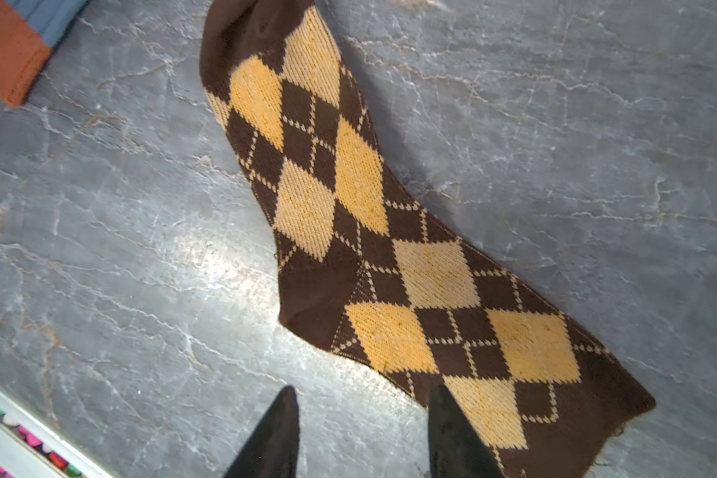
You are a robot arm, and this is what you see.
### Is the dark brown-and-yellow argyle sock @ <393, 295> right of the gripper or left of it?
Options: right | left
right

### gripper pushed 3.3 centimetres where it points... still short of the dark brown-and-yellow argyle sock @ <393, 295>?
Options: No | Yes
Yes

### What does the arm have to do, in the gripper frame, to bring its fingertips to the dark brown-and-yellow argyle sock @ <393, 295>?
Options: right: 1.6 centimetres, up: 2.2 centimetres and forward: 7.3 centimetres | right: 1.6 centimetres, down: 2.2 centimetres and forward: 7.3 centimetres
right: 1.6 centimetres, down: 2.2 centimetres and forward: 7.3 centimetres

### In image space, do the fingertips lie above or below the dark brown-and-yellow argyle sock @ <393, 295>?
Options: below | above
below

